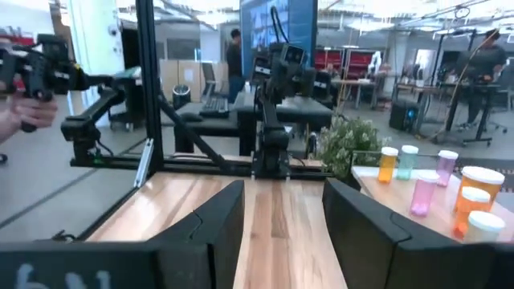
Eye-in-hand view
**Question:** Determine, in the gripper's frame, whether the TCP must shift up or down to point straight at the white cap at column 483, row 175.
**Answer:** down

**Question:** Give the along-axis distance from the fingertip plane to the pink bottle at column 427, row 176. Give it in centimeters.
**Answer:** 22.0 cm

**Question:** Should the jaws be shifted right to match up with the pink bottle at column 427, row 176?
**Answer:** yes

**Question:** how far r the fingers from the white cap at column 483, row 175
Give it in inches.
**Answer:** 15.0 in

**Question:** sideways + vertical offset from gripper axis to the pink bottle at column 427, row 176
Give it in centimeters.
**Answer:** right: 21.9 cm and down: 10.7 cm

